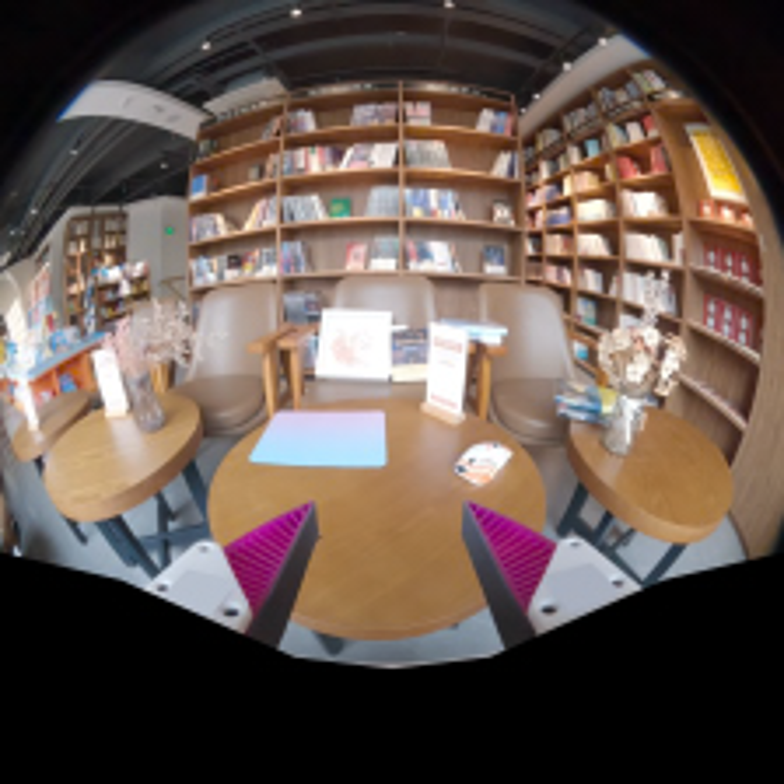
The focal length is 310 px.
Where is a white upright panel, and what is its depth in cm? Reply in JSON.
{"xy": [355, 344], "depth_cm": 120.2}
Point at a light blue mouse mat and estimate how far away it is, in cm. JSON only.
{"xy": [323, 439], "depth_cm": 60.4}
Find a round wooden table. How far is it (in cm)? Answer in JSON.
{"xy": [386, 526], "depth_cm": 40.4}
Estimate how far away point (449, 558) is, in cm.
35.0
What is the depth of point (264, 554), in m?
0.098
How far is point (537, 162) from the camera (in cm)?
285.5
